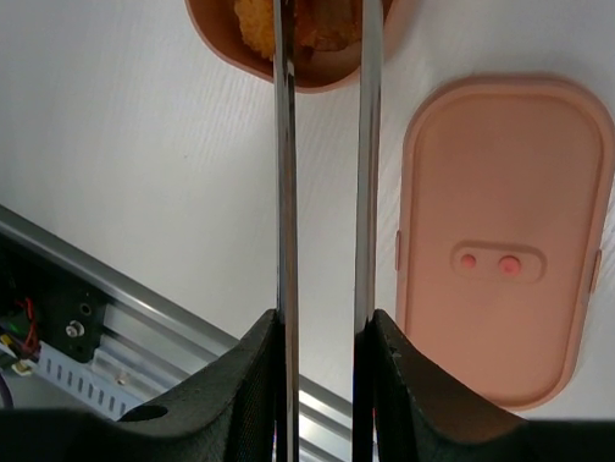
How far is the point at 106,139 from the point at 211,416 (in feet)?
0.972

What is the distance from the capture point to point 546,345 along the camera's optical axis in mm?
254

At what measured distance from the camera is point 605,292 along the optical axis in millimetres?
241

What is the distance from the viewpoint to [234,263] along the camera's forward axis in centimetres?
32.0

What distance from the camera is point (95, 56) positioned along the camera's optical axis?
310 mm

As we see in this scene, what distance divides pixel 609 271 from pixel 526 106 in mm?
97

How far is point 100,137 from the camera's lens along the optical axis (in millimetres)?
328

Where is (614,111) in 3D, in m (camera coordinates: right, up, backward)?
(0.144, 0.056, -0.216)

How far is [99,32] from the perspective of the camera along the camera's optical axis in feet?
0.995

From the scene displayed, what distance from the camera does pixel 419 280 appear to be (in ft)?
0.885

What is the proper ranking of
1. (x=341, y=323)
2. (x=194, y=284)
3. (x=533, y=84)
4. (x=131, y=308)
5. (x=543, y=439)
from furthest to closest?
(x=131, y=308) > (x=194, y=284) > (x=341, y=323) > (x=533, y=84) > (x=543, y=439)

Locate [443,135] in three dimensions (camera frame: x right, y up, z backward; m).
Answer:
(0.069, 0.049, -0.242)

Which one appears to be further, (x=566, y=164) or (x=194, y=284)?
(x=194, y=284)

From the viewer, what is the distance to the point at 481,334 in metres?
0.266

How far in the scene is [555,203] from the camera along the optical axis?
231 millimetres

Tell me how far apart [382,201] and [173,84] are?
144 mm

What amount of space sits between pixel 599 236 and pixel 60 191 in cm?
35.0

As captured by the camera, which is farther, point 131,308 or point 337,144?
point 131,308

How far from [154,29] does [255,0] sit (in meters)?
0.092

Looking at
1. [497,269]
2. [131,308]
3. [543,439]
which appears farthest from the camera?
[131,308]

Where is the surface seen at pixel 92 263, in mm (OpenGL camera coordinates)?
(-162, -25, -368)

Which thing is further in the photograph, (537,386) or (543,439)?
(537,386)

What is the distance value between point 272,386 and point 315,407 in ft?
0.846
